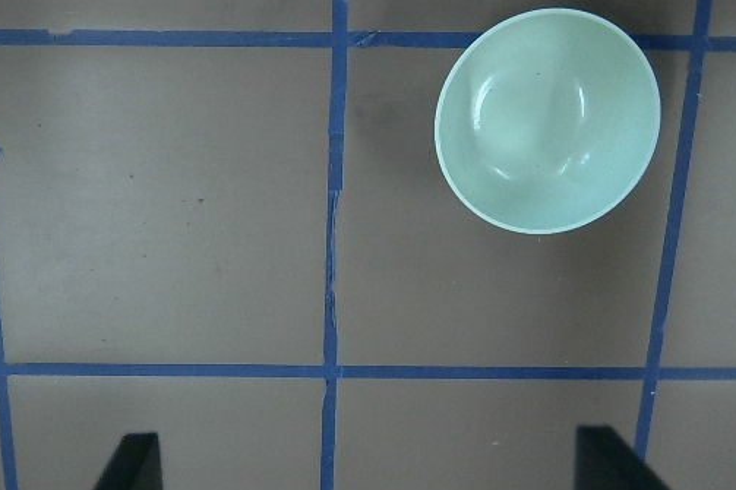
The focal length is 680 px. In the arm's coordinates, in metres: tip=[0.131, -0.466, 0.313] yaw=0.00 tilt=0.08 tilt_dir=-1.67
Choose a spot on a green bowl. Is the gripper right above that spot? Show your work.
Green bowl: pixel (547, 123)
Spot straight below the gripper: (335, 202)
Offset right in the picture ≈ 0.144 m
Offset up in the picture ≈ 0.054 m
Picture right, in the arm's axes = (cos(yaw), sin(yaw)) = (cos(0.00), sin(0.00)) = (1.000, 0.000)
Picture up, in the arm's axes = (-sin(yaw), cos(yaw)) = (0.000, 1.000)
Move = offset right · picture right + offset up · picture up = 0.144 · (1.000, 0.000) + 0.054 · (0.000, 1.000) = (0.144, 0.054) m
New position = tip + move = (0.131, -0.466) + (0.144, 0.054) = (0.275, -0.412) m
Distance to move = √(0.144² + 0.054²) = 0.154 m
Lined up (within 0.02 m)? 0.154 ≥ 0.02, so no
